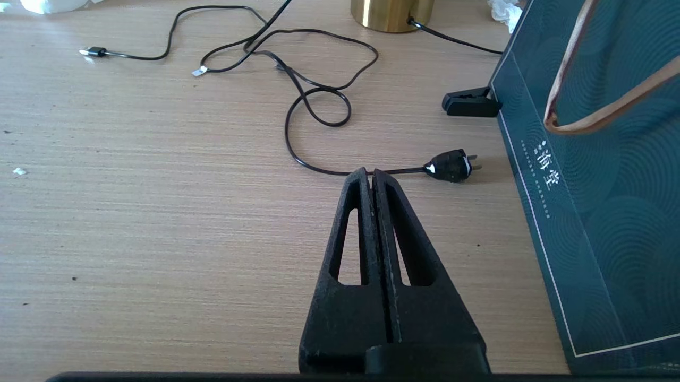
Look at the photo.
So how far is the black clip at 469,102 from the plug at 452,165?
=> 10.5 cm
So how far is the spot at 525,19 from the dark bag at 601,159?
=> 20.5 cm
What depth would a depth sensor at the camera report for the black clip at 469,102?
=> 42.1 cm
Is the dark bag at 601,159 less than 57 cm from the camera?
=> yes
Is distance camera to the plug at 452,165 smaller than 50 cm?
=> yes
